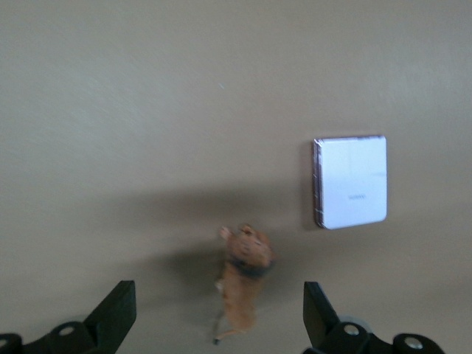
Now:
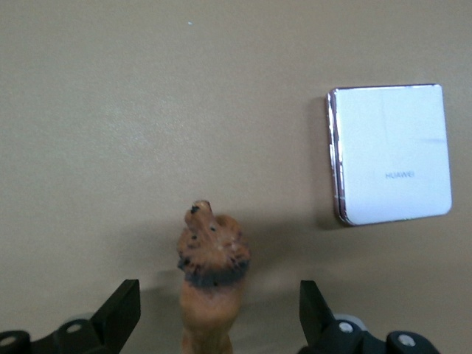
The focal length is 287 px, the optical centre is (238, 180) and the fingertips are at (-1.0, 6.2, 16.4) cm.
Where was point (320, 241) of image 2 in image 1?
[304, 238]
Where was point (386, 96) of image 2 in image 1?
[351, 144]
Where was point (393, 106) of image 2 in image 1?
[355, 151]
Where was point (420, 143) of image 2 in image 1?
[371, 176]
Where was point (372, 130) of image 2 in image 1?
[341, 167]
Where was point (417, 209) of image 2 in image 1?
[366, 218]
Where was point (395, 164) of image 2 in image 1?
[354, 190]
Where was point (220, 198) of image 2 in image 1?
[239, 210]
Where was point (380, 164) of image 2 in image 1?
[345, 190]
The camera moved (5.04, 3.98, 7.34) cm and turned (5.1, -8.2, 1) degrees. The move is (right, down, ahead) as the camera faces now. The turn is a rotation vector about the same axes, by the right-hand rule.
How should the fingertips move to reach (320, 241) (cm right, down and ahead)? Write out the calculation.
Same point in image 1: (304, 238)
Lens distortion: small
With the camera's turn undone = (304, 238) rotated by (-5.1, 8.2, -1) degrees = (352, 267)
Shift in x = 352 - 320 = 32 px
Pixels from centre = 352 - 238 = 114 px
Depth = (focal length * move right - pixels from centre * move ahead) / shift = (287 * 5.04 - 114 * 7.34) / 32 = (1446.48 - 836.76) / 32 = 609.72 / 32 = 19.1 cm
Right of the camera = (x - centre x) * depth / focal length = (320 - 238) * 19.1 / 287 = 5.5 cm
Down from the camera = (y - centre y) * depth / focal length = (241 - 180) * 19.1 / 287 = 4.1 cm
Offset = (right, down, depth) - fingertips = (5.5, 4.1, 19.1) - (-1.0, 6.2, 16.4) = (6.5, -2.1, 2.7) cm
Between the fingers? no
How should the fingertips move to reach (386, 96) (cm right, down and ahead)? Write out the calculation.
Same point in image 1: (351, 144)
Lens distortion: small
With the camera's turn undone = (351, 144) rotated by (-5.1, 8.2, -1) degrees = (400, 166)
Shift in y = 166 - 96 = 70 px
Pixels from centre = 166 - 180 = -14 px
Depth = (focal length * move down - pixels from centre * move ahead) / shift = (287 * 3.98 - (-14) * 7.34) / 70 = (1142.26 - (-102.76)) / 70 = 1245.02 / 70 = 17.8 cm
Right of the camera = (x - centre x) * depth / focal length = (386 - 238) * 17.8 / 287 = 9.2 cm
Down from the camera = (y - centre y) * depth / focal length = (96 - 180) * 17.8 / 287 = -5.2 cm
Offset = (right, down, depth) - fingertips = (9.2, -5.2, 17.8) - (-1.0, 6.2, 16.4) = (10.2, -11.4, 1.4) cm
Between the fingers? no
